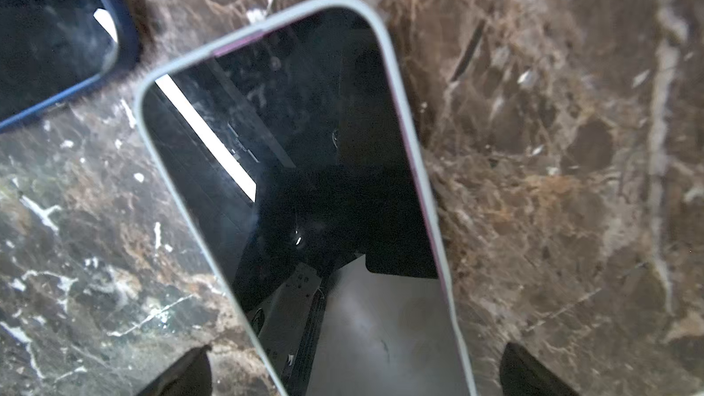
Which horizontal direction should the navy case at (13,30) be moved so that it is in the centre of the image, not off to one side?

right

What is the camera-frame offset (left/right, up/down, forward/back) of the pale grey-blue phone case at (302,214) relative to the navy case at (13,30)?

right by 7.5 centimeters, down by 4.8 centimeters and forward by 1.8 centimeters

